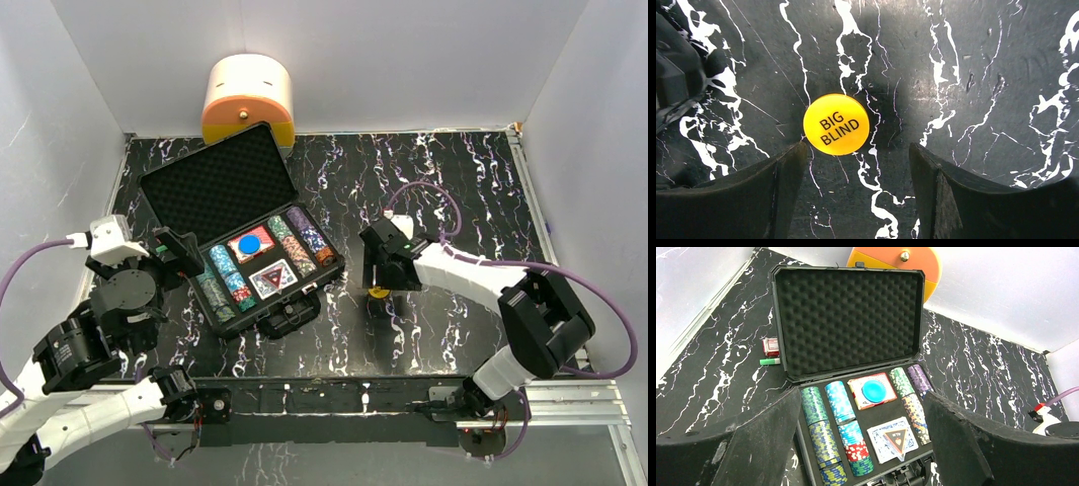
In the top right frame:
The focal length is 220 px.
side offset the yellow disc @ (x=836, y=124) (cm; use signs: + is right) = -1.6
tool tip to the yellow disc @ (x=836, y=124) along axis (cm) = 2.1
